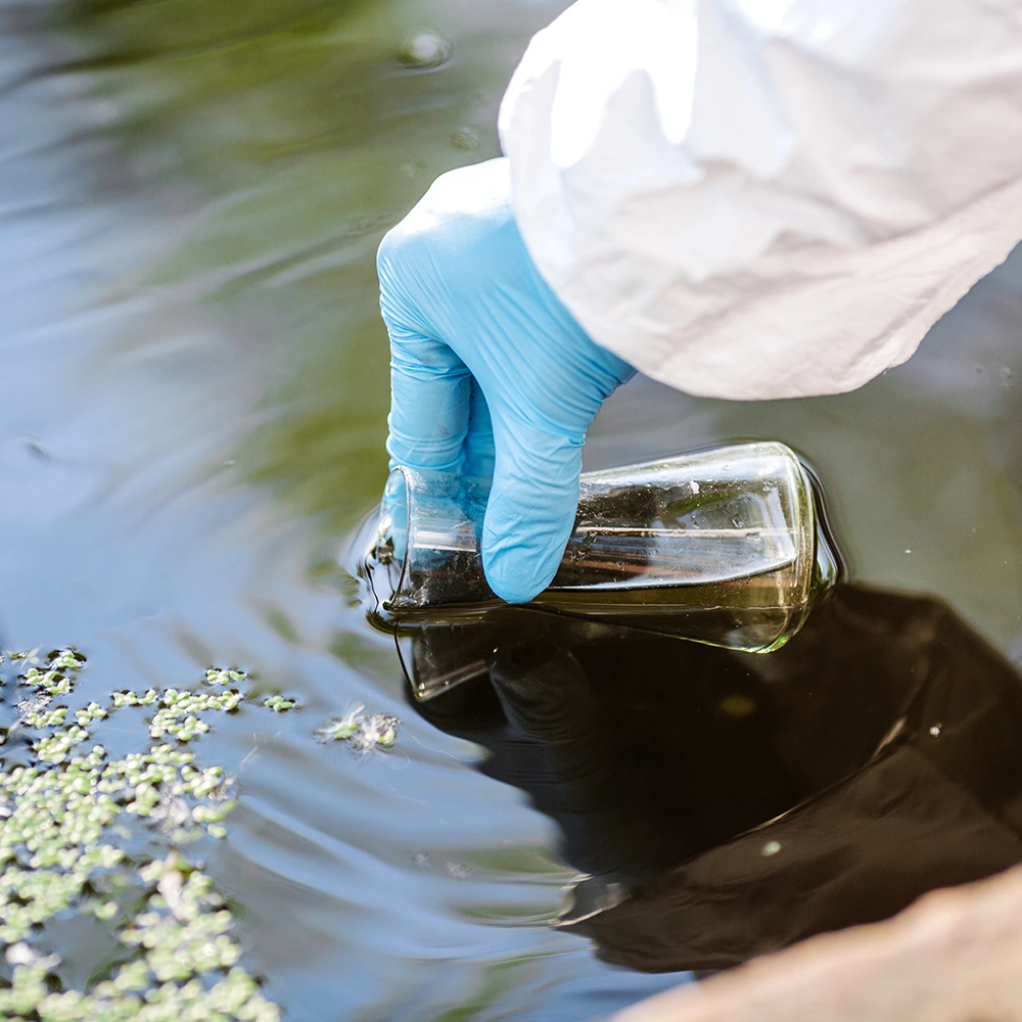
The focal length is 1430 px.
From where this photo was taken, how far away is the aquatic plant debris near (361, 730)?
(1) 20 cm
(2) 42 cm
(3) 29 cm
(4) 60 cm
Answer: 2
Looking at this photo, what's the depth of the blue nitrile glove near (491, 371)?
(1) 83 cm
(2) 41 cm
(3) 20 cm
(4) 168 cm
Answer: 2
